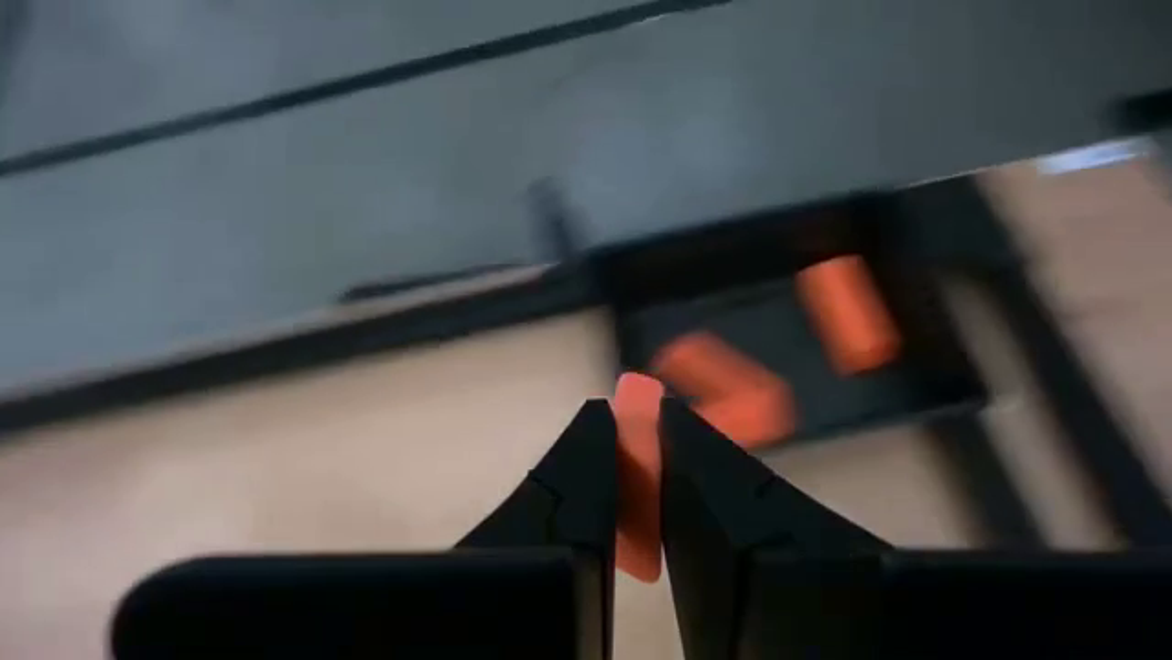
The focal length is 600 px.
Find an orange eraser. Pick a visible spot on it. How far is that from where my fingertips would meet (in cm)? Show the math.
Where the fingertips would meet: pixel (640, 427), depth ≈ 10.9 cm
Orange eraser: pixel (835, 286), depth ≈ 29.8 cm
Forward = object depth − fingertip depth = 29.8 − 10.9 = 18.9 cm
Right of the fingertips ≈ 11.7 cm
Down from the fingertips ≈ -3.8 cm
Straight-line distance = √(forward² + right² + down²) = √(18.9² + 11.7² + (-3.8)²) = 22.6 cm
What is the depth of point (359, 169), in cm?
148.0
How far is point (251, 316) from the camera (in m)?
1.341
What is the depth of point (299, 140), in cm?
154.9
